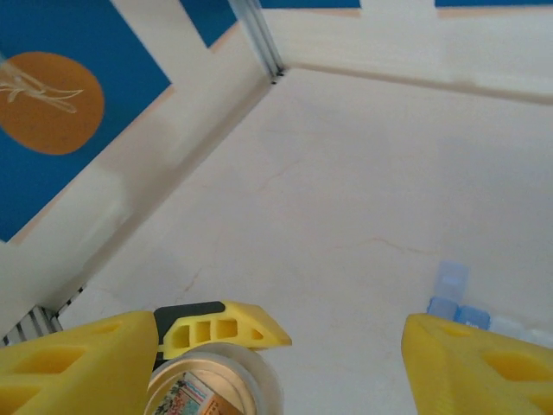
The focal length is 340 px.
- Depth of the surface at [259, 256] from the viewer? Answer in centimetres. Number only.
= 51.3
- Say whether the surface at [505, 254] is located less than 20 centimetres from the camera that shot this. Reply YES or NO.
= NO.
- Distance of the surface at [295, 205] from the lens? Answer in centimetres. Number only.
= 54.2
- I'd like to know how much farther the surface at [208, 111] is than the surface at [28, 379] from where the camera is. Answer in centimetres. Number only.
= 69.9
